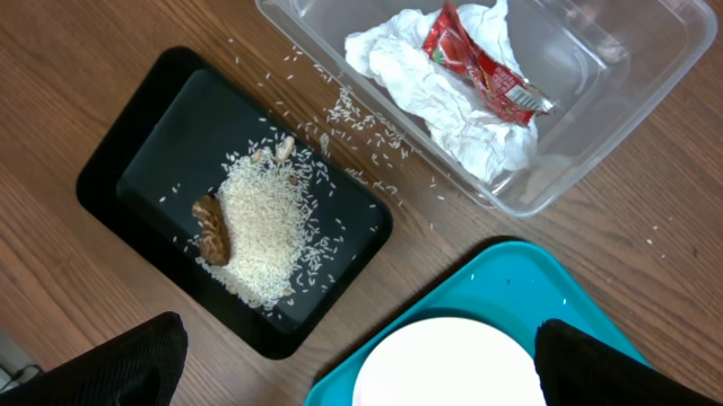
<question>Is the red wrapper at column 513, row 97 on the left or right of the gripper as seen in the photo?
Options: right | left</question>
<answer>right</answer>
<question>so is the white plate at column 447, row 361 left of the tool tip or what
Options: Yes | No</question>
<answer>No</answer>
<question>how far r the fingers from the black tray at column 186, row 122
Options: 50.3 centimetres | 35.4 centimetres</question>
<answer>35.4 centimetres</answer>
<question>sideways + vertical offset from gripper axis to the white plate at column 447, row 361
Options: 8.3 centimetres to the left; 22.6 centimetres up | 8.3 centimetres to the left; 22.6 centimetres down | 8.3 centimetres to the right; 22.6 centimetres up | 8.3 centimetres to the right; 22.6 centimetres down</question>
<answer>8.3 centimetres to the right; 22.6 centimetres down</answer>
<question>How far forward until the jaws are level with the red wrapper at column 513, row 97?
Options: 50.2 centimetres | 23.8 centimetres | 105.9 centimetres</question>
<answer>23.8 centimetres</answer>
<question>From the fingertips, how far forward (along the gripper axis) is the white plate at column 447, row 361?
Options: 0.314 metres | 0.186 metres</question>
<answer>0.186 metres</answer>
